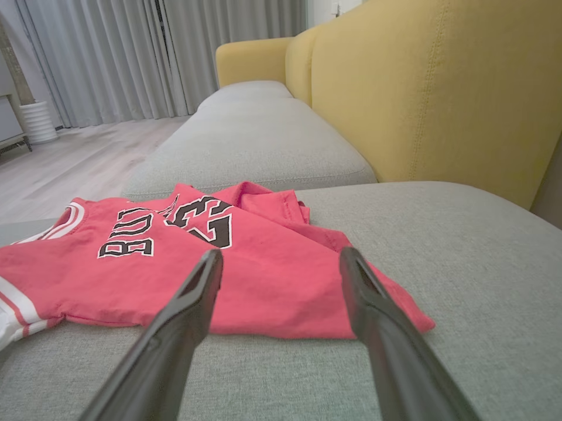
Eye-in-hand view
1. depth from camera for the yellow backrest near x=446, y=88
I'd say 48.3 centimeters.
2. Determine whether pixel x=540, y=102 is located at a distance greater than 20 centimeters from the camera. Reply YES or NO.
YES.
3. Given pixel x=452, y=97 and pixel x=295, y=225, return the one closer to the camera.
Pixel x=295, y=225 is in front.
4. What's the camera's distance to pixel x=119, y=319?
Approximately 19.7 centimeters.
5. From this vantage point, how far off is pixel x=548, y=368?
Pixel x=548, y=368 sits about 16.2 centimeters away.
6. Could you estimate how far pixel x=453, y=71 is from the camera?
I'd say 47.1 centimeters.
